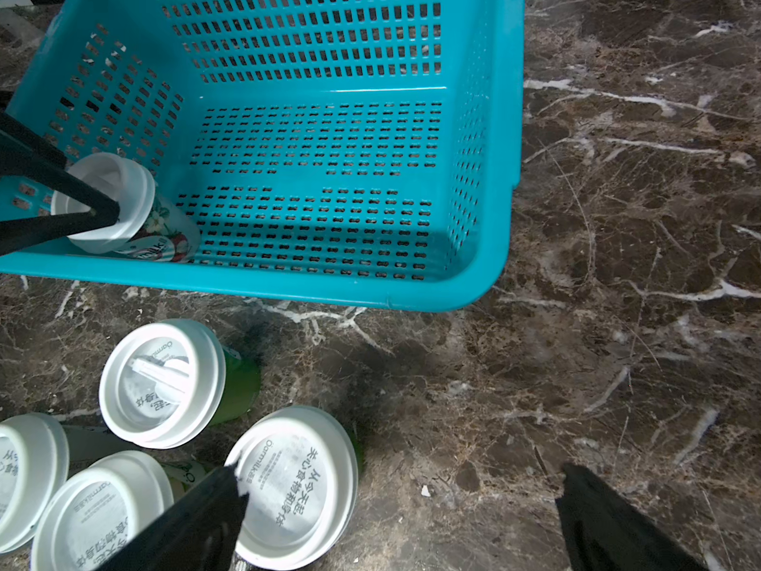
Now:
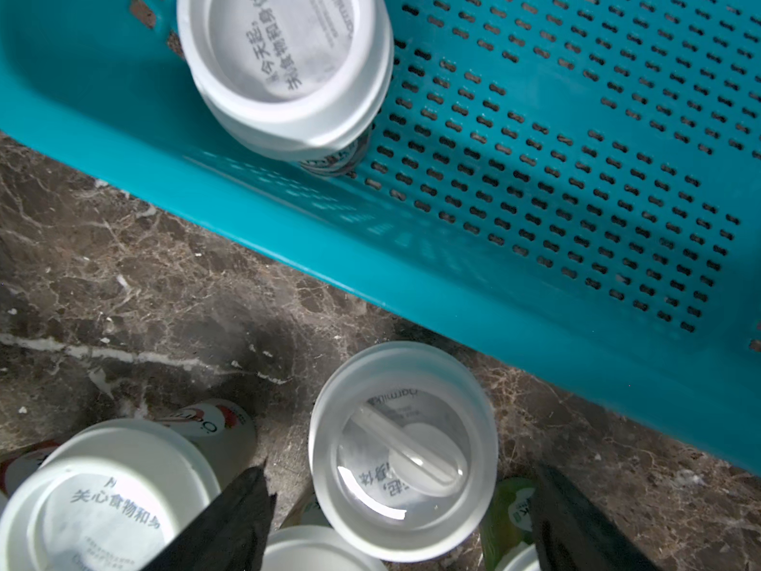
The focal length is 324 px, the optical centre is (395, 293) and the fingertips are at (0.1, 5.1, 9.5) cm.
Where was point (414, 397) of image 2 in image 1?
[170, 347]
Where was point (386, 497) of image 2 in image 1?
[152, 411]
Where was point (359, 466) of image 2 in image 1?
[135, 395]
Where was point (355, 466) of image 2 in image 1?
[132, 395]
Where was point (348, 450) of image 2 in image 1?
[128, 386]
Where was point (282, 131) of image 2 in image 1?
[96, 236]
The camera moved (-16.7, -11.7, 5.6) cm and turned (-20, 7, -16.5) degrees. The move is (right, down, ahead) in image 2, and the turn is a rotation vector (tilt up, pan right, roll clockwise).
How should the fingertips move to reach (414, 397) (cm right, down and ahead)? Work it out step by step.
In image 1: (170, 347)
Lens distortion: small
With the camera's turn undone = (170, 347) rotated by (20, -7, 16.5) degrees = (105, 151)
Parallax in x = 105 − 414 = -309 px
Pixels from centre = 105 − 395 = -290 px
Depth = (focal length × move right − pixels from centre × move ahead) / parallax = (324 × (-16.7) − (-290) × 5.6) / (-309) = (-5410.8 − (-1624)) / (-309) = -3786.8 / (-309) = 12.3 cm
Right of the camera ≈ 0.7 cm
Down from the camera ≈ 3.6 cm
Offset = (right, down, depth) − fingertips = (0.7, 3.6, 12.3) − (0.1, 5.1, 9.5) = (0.6, -1.5, 2.8) cm
Between the fingers? no
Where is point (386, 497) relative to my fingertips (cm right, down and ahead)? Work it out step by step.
In image 1: (152, 411)
Lens distortion: small
With the camera's turn undone = (152, 411) rotated by (20, -7, 16.5) degrees = (82, 216)
Parallax in x = 82 − 386 = -304 px
Pixels from centre = 82 − 395 = -313 px
Depth = (focal length × move right − pixels from centre × move ahead) / parallax = (324 × (-16.7) − (-313) × 5.6) / (-304) = (-5410.8 − (-1752.8)) / (-304) = -3658 / (-304) = 12.0 cm
Right of the camera ≈ -0.3 cm
Down from the camera ≈ 7.0 cm
Offset = (right, down, depth) − fingertips = (-0.3, 7.0, 12.0) − (0.1, 5.1, 9.5) = (-0.4, 1.9, 2.5) cm
Between the fingers? no
